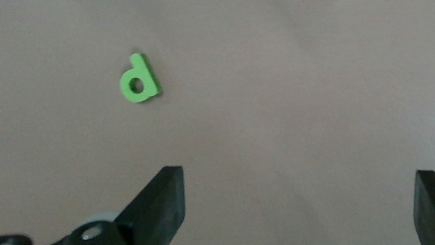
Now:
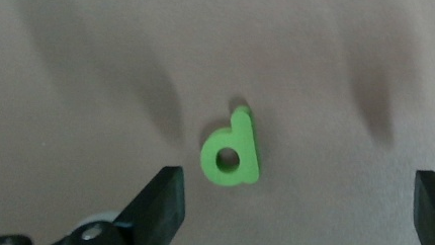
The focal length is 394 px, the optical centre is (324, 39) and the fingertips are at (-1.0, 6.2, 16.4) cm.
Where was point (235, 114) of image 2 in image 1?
[133, 57]
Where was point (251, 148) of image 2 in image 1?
[147, 73]
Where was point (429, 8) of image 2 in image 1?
out of view
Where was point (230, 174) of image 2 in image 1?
[140, 94]
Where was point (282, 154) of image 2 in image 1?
[171, 74]
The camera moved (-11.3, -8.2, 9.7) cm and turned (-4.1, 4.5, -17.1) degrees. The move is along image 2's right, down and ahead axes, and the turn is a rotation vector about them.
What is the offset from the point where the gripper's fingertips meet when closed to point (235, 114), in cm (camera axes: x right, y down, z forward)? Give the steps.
Match in image 1: (133, 57)
Lens distortion: small
Corrected for the turn = (133, 57) rotated by (4.1, -4.5, 17.1) degrees = (100, -35)
Parallax in y = -35 - 114 = -149 px
Pixels from centre = -35 - 39 = -74 px
Depth = (focal length * move down - pixels from centre * move ahead) / parallax = (394 * (-8.2) - (-74) * 9.7) / (-149) = (-3230.8 - (-717.8)) / (-149) = -2513 / (-149) = 16.9 cm
Right of the camera = (x - centre x) * depth / focal length = (235 - 324) * 16.9 / 394 = -3.8 cm
Down from the camera = (y - centre y) * depth / focal length = (114 - 39) * 16.9 / 394 = 3.2 cm
From the fingertips = (right, down, depth) - fingertips = (-3.8, 3.2, 16.9) - (-1.0, 6.2, 16.4) = (-2.8, -3.0, 0.5) cm
If I closed now, would that point be between the fingertips? no
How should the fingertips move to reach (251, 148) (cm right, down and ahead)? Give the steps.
Match in image 1: (147, 73)
Lens distortion: small
Corrected for the turn = (147, 73) rotated by (4.1, -4.5, 17.1) degrees = (110, -14)
Parallax in y = -14 - 148 = -162 px
Pixels from centre = -14 - 39 = -53 px
Depth = (focal length * move down - pixels from centre * move ahead) / parallax = (394 * (-8.2) - (-53) * 9.7) / (-162) = (-3230.8 - (-514.1)) / (-162) = -2716.7 / (-162) = 16.8 cm
Right of the camera = (x - centre x) * depth / focal length = (251 - 324) * 16.8 / 394 = -3.1 cm
Down from the camera = (y - centre y) * depth / focal length = (148 - 39) * 16.8 / 394 = 4.6 cm
From the fingertips = (right, down, depth) - fingertips = (-3.1, 4.6, 16.8) - (-1.0, 6.2, 16.4) = (-2.1, -1.6, 0.4) cm
If I closed now, would that point be between the fingertips? maybe
